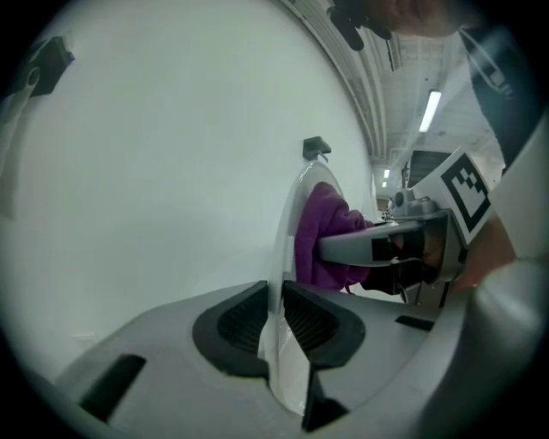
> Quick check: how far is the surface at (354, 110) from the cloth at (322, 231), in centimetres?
271.9 centimetres
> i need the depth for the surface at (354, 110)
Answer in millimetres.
1619 millimetres
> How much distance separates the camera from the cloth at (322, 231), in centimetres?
13.1 centimetres
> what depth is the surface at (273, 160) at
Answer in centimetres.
48.0 centimetres
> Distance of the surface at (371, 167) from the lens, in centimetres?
361.6 centimetres
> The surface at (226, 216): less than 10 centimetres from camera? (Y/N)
N
